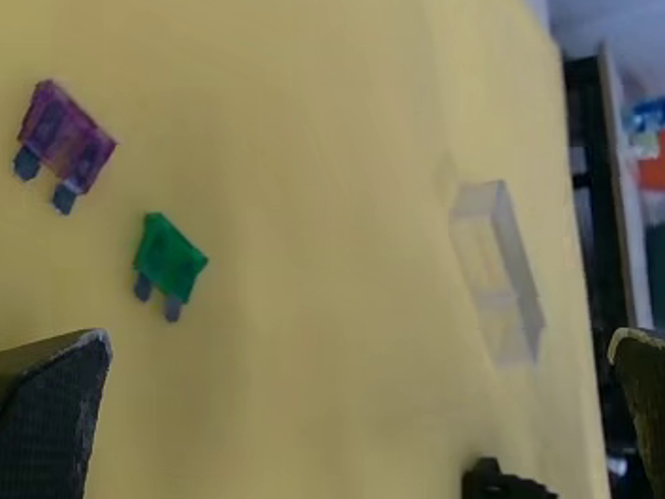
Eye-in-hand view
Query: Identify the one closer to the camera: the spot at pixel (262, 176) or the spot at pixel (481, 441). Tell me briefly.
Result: The spot at pixel (262, 176) is closest.
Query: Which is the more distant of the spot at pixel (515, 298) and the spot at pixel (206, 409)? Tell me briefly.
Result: The spot at pixel (515, 298), by depth.
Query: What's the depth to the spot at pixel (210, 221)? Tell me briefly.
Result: 18.2 cm or so.
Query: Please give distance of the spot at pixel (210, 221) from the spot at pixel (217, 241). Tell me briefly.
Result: Somewhere around 0.5 cm.
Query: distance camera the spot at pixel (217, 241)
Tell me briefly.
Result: Looks like 18.3 cm.
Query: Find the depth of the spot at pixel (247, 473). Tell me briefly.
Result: Around 17.8 cm.
